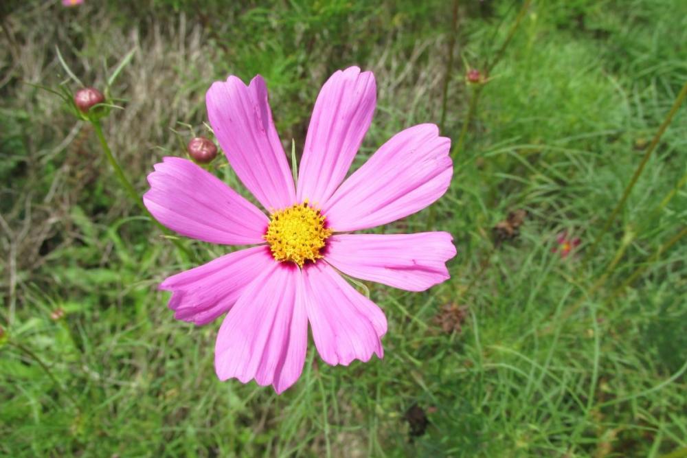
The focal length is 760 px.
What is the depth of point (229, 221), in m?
0.171
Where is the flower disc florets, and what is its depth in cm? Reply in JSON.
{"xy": [297, 233], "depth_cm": 17.6}
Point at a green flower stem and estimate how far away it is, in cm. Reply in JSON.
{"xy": [132, 189], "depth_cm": 17.4}
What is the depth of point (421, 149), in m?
0.166
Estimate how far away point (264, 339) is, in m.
0.162
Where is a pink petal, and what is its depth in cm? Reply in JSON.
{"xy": [336, 132], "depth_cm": 17.5}
